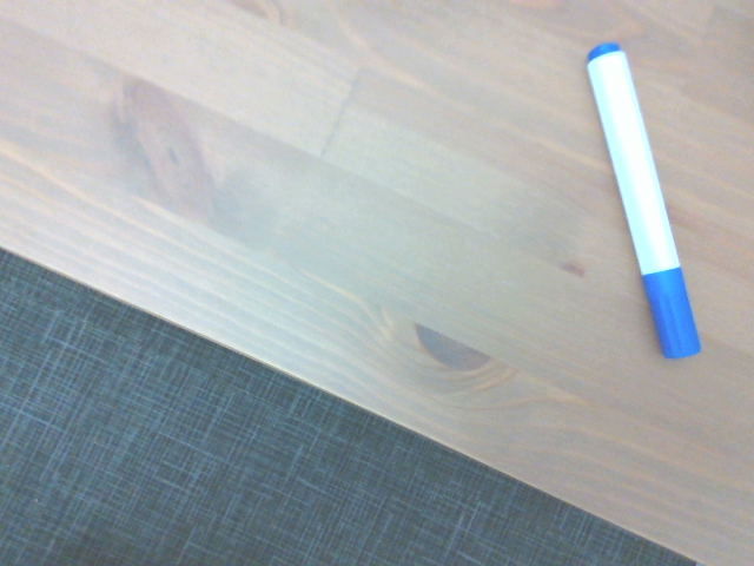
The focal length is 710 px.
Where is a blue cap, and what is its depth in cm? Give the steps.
Pixel: (666, 285)
Edge pixels: (661, 271), (683, 356)
Apparent size = sqrt((683 - 661)^2 + (356 - 271)^2) = 88 px
Physical size: about 3.4 cm
Distance = focal length * physical size / apparent size = 710 * 3.4 / 88 = 27.4 cm
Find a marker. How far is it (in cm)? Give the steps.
Pixel: (608, 70)
Edge pixels: (602, 45), (684, 357)
Apparent size = sqrt((684 - 602)^2 + (357 - 45)^2) = 323 px
Physical size: about 12.9 cm
Distance = focal length * physical size / apparent size = 710 * 12.9 / 323 = 28.4 cm
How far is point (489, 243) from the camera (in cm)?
29.5
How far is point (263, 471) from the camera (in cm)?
104.2
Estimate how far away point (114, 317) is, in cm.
102.2
